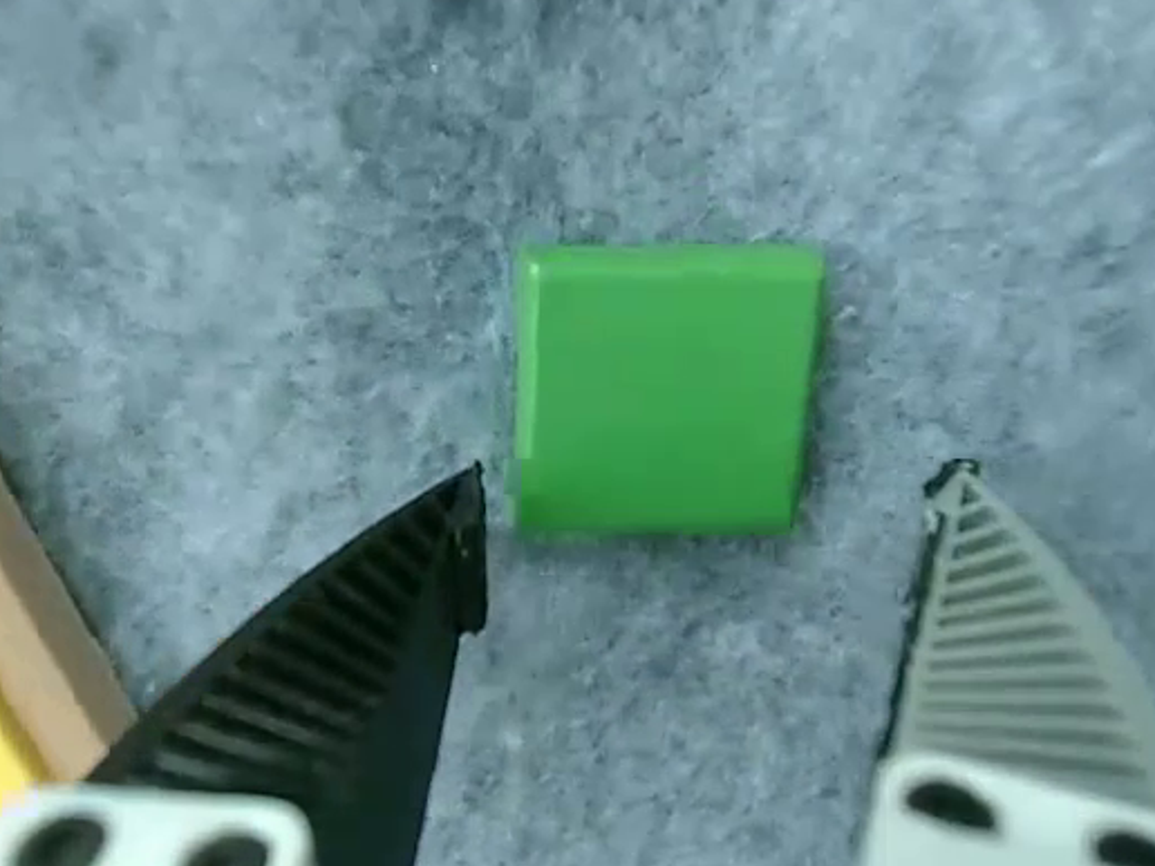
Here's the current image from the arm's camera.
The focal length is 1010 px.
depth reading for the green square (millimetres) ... 118
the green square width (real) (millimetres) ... 34
